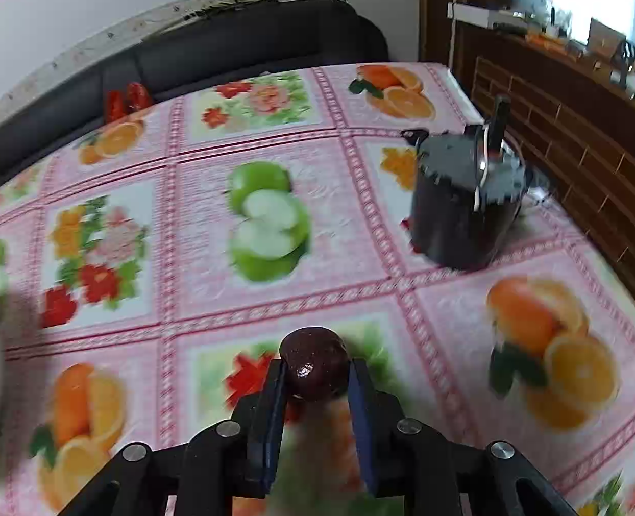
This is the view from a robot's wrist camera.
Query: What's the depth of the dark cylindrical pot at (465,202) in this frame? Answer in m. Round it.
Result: Around 0.12 m.
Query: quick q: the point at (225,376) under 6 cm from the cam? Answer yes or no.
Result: No.
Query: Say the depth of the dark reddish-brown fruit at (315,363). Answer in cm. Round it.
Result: It's 11 cm away.
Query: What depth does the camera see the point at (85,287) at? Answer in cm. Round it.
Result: Looks like 16 cm.
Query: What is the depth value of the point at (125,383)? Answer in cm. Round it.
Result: The point at (125,383) sits about 13 cm away.
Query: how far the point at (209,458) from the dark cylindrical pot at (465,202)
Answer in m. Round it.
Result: It's about 0.13 m.
